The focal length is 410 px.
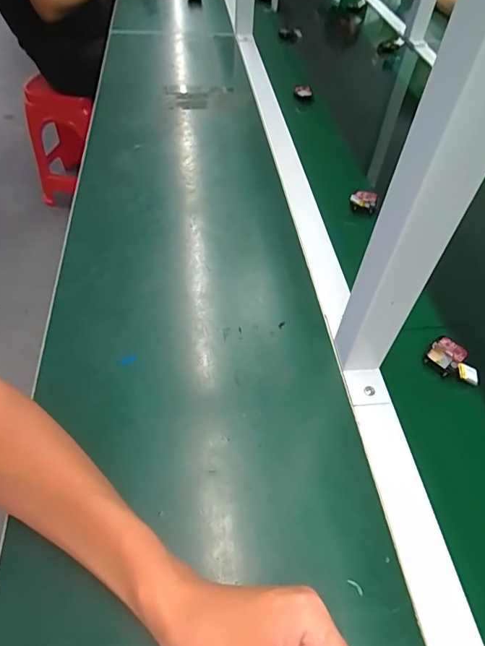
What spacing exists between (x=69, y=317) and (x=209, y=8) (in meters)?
1.205

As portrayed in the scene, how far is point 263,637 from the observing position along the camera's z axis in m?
0.208

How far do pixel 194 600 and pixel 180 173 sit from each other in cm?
57.0

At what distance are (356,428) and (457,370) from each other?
0.429ft

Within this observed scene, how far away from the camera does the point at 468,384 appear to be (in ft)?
1.347

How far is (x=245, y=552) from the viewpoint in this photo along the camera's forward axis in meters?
0.299

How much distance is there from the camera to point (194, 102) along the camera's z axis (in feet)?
2.595

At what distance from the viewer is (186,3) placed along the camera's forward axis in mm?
1184

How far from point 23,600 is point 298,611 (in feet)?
0.650

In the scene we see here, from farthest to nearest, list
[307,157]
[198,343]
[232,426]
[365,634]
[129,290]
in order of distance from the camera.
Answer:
[307,157], [129,290], [198,343], [232,426], [365,634]

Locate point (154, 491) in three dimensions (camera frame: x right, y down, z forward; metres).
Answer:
(-0.073, 0.140, 0.327)

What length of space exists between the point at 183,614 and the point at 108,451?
0.550 ft

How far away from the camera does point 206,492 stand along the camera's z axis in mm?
327

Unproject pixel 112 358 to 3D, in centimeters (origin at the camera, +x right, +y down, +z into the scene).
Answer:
(-13.2, 3.7, 41.5)

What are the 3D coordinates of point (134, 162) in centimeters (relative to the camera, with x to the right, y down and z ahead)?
(-16.7, -24.6, 66.0)

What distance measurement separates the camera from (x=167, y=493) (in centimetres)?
32.6

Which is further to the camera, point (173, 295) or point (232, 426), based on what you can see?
point (173, 295)

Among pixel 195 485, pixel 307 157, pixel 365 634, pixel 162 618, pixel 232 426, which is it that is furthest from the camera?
pixel 307 157

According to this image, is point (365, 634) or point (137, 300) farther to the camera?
point (137, 300)

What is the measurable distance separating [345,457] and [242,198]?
0.413 m

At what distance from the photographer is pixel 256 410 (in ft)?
1.250

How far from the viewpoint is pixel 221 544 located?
0.301 metres

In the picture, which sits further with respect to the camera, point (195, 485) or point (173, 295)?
point (173, 295)
